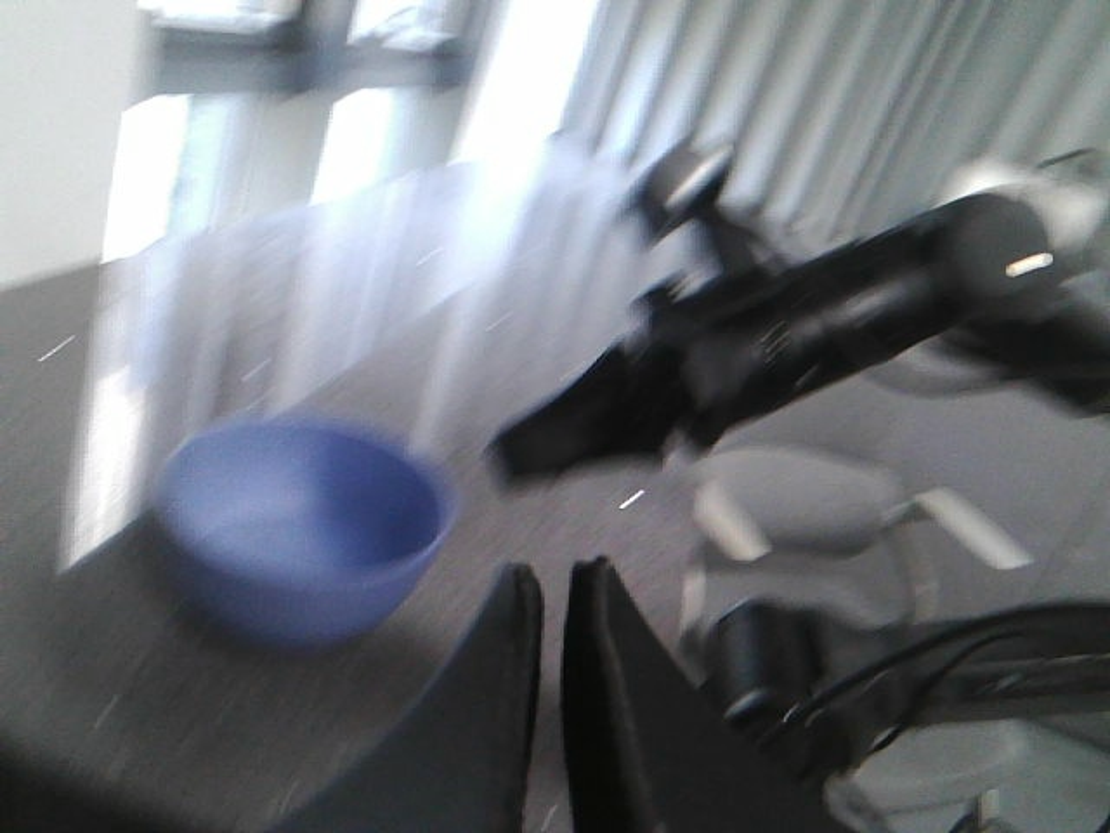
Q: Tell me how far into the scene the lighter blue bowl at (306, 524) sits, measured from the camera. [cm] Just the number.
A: 49.9
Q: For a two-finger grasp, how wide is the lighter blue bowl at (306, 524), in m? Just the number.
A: 0.140
